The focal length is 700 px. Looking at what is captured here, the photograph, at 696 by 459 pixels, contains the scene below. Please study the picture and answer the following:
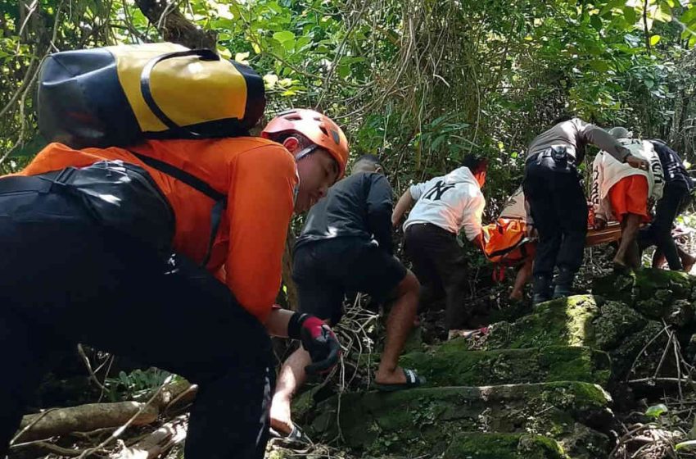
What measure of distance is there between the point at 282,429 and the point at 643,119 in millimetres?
7875

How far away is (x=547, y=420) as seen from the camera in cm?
297

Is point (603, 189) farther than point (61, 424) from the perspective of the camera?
Yes

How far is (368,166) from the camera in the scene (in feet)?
15.5

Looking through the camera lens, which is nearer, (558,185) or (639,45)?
(558,185)

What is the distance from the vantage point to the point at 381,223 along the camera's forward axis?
164 inches

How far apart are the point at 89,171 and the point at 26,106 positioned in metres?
3.79

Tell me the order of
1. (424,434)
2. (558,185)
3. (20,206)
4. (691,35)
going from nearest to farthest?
1. (20,206)
2. (424,434)
3. (691,35)
4. (558,185)

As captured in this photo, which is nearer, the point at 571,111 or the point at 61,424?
the point at 61,424

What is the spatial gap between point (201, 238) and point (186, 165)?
8.5 inches

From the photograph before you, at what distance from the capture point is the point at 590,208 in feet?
21.0

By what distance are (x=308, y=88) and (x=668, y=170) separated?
3.38 m

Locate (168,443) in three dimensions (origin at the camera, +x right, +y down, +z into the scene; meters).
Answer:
(-0.90, 1.08, 3.50)

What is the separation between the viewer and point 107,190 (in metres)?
1.76

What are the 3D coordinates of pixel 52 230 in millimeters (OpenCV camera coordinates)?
(-734, 3, 1731)

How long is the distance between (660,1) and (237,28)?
10.2ft

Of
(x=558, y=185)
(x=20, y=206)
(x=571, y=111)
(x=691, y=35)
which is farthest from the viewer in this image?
(x=571, y=111)

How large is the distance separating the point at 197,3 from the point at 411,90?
1.76 m

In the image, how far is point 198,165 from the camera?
1.97 metres

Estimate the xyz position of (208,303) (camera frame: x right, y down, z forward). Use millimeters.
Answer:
(-384, 204, 1915)

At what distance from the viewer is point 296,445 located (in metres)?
3.50

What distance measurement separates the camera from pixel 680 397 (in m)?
3.68

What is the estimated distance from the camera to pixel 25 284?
1.74 m
